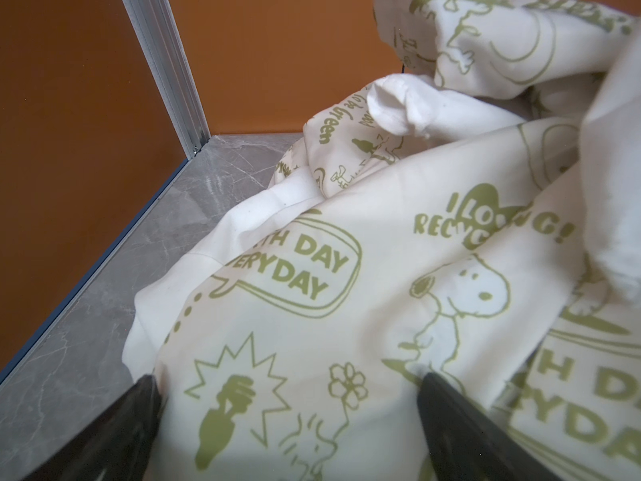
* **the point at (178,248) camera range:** 10.0 in
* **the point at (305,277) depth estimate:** 3.7 in
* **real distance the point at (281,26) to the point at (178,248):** 12.1 in
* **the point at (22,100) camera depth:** 8.7 in
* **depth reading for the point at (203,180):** 13.2 in
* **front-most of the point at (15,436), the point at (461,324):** the point at (461,324)
